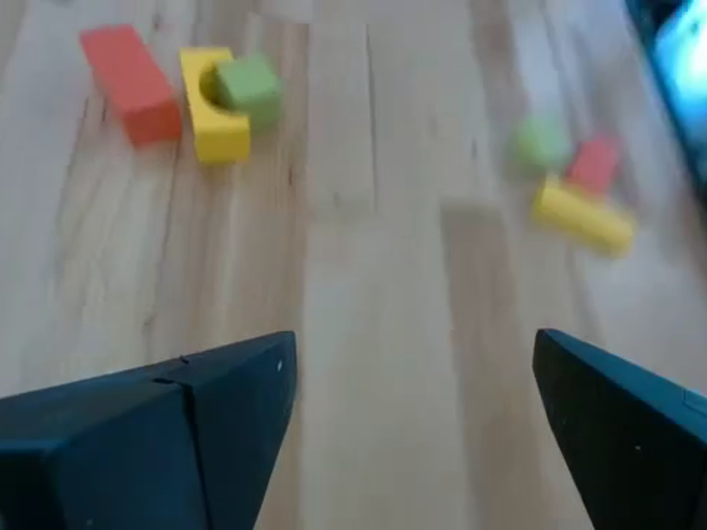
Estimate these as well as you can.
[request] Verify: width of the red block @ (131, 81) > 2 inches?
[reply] no
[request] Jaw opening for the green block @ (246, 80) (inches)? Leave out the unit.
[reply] 1.5
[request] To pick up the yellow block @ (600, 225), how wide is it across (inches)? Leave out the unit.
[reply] 1.1
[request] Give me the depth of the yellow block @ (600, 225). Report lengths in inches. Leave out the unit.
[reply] 13.0
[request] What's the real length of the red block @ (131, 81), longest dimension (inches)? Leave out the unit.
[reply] 2.7
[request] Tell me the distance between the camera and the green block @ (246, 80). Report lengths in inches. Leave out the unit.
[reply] 11.0
